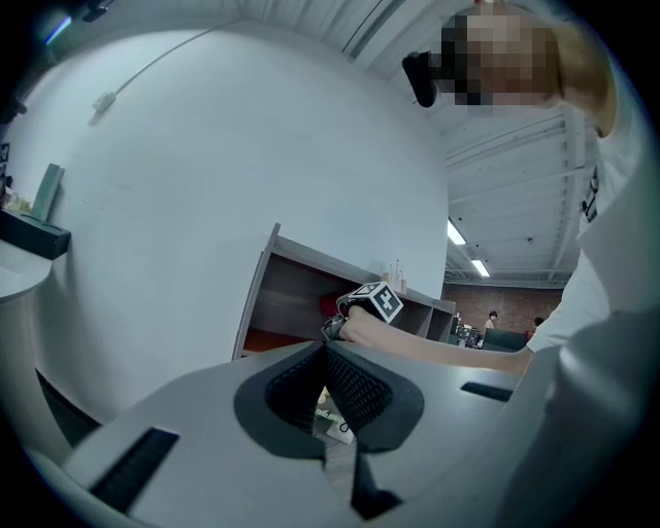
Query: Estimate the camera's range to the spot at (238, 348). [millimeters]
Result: 257 millimeters
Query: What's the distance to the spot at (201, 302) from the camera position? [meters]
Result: 0.329 meters
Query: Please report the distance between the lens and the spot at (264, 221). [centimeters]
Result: 40.9 centimeters
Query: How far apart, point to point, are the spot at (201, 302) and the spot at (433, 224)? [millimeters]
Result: 1111 millimeters
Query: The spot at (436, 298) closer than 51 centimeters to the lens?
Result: no
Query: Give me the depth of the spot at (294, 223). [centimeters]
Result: 44.6 centimeters
